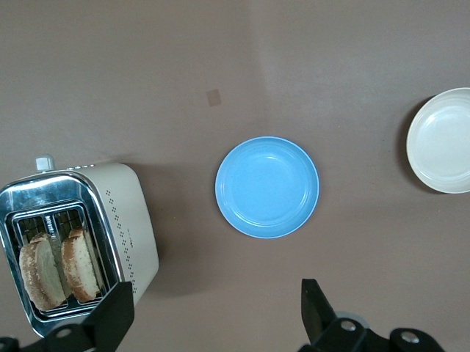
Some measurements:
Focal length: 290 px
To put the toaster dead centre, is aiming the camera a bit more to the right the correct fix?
no

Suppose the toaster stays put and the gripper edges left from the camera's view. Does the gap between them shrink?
yes

